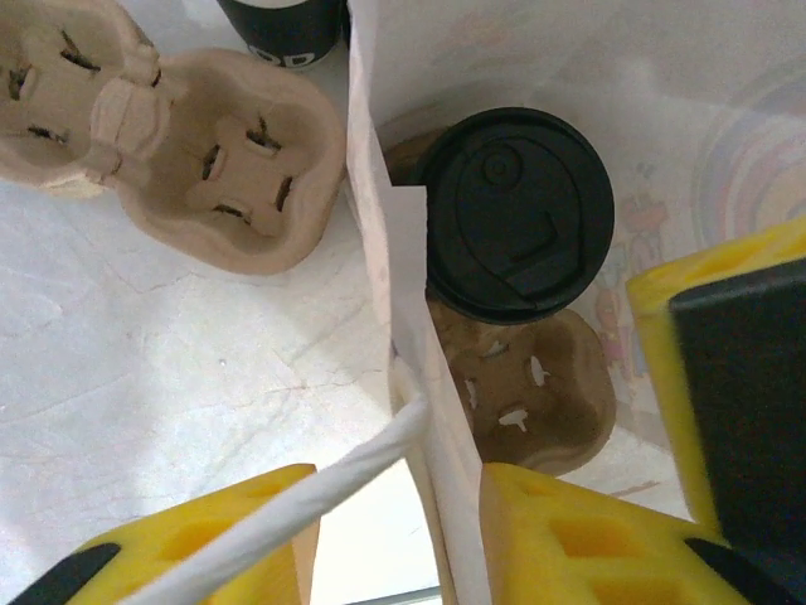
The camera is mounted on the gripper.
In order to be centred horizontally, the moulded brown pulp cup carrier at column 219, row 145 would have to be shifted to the right.
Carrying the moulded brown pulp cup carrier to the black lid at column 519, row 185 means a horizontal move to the right in the frame.
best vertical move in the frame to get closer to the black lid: up
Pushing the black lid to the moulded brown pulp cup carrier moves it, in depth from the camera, farther
